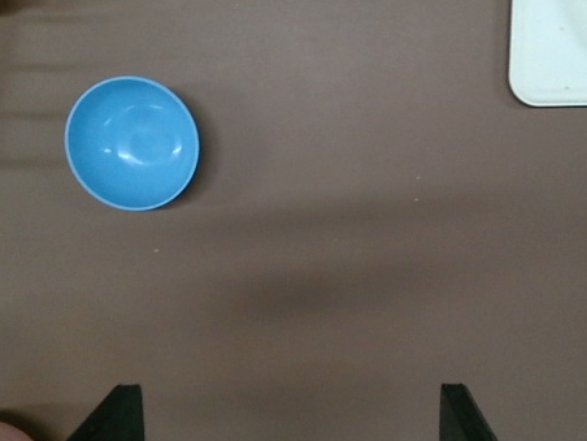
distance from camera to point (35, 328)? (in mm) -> 614 millimetres
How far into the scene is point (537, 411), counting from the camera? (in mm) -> 595 millimetres
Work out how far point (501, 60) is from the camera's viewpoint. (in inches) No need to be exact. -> 21 inches
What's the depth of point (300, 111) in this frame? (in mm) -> 545 millimetres
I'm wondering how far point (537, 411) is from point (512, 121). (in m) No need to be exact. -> 0.35 metres
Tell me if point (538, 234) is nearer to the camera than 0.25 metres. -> No
